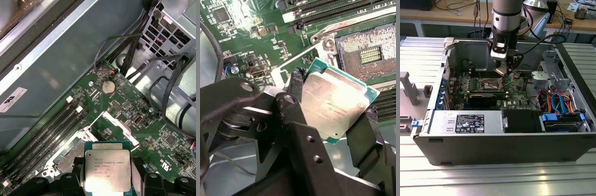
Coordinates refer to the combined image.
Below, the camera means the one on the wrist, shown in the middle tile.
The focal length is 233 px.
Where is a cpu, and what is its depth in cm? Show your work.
Pixel: (332, 100)
Edges: (303, 72), (356, 120)
Size in pixels = sqrt((356 - 303)^2 + (120 - 72)^2) = 72 px
Real size ≈ 4.5 cm
Depth = focal length * real size / size in pixels = 233 * 4.5 / 72 = 14.6 cm
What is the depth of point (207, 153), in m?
0.067
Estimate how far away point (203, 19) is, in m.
0.207
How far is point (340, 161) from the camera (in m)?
0.252
